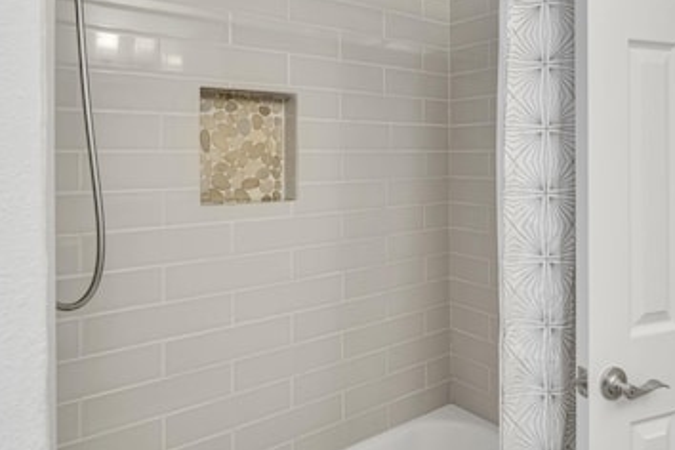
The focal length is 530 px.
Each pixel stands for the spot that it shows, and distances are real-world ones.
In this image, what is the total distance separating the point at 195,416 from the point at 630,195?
133 centimetres

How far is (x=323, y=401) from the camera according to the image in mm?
1934

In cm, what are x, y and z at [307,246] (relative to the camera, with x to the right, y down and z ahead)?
(-10, 6, 184)

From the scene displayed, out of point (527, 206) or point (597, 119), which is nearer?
point (597, 119)

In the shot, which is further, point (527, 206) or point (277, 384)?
point (277, 384)

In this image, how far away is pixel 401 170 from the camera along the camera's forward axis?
2053 millimetres

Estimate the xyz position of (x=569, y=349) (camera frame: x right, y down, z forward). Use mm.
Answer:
(581, 302, 1365)

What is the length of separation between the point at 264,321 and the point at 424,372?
0.78m

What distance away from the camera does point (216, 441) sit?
1718mm

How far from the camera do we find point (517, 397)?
1349 millimetres

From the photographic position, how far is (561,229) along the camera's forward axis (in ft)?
4.24

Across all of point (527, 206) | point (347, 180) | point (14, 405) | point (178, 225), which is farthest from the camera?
point (347, 180)

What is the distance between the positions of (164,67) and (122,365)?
32.6 inches

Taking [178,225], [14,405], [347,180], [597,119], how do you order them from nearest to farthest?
[14,405]
[597,119]
[178,225]
[347,180]

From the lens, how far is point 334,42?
1.80 metres

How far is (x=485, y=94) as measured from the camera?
201cm

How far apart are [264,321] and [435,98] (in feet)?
3.62

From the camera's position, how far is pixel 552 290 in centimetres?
132

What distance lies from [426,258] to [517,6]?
3.77 ft

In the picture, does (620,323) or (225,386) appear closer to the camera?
(620,323)

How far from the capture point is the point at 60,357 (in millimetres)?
1427

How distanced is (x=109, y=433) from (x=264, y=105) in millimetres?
1037

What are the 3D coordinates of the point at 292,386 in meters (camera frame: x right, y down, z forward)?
(-0.14, 0.52, 1.86)
